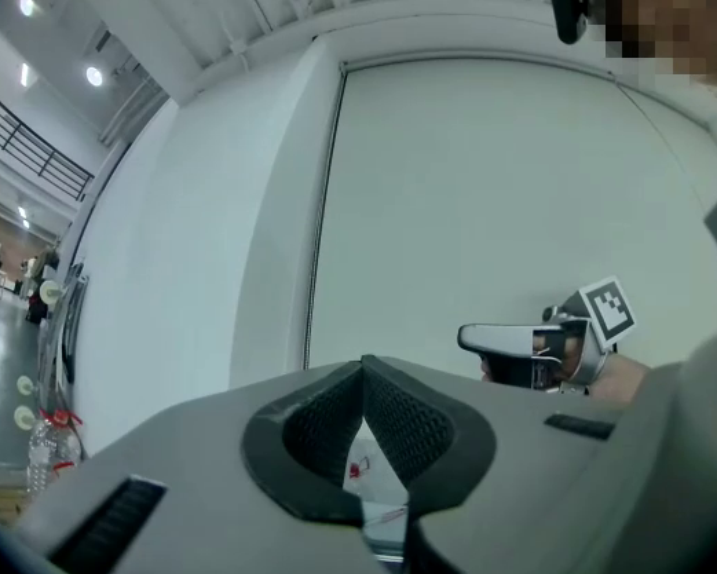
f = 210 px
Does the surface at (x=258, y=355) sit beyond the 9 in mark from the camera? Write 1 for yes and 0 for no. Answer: 1
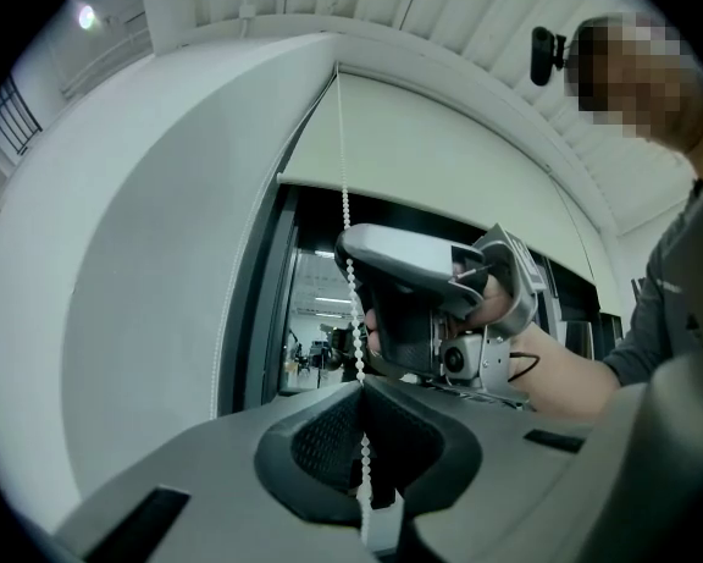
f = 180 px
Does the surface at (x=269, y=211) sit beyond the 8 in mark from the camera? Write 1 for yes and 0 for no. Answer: 1
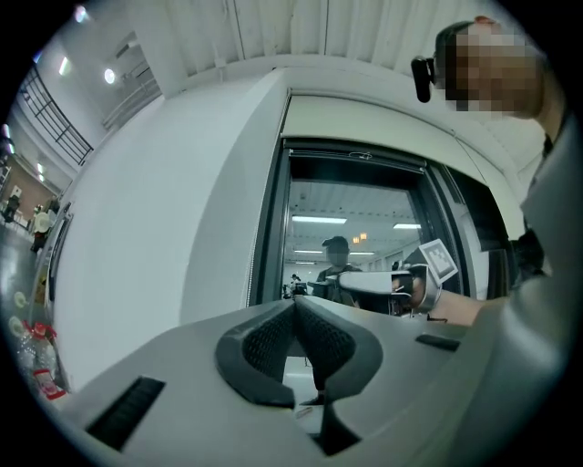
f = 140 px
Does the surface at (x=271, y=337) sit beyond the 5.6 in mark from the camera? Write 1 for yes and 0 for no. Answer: 0
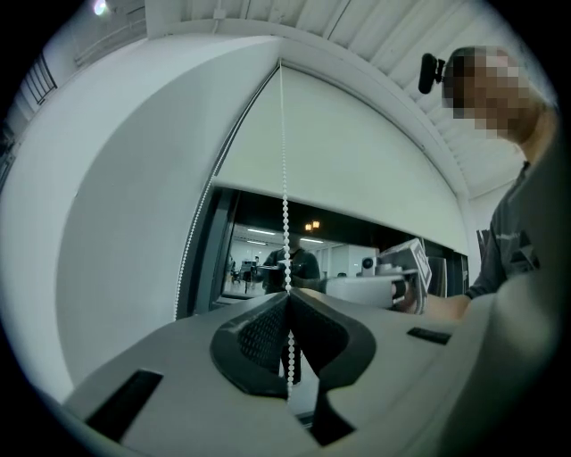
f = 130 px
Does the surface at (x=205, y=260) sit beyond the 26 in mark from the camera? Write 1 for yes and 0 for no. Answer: 0
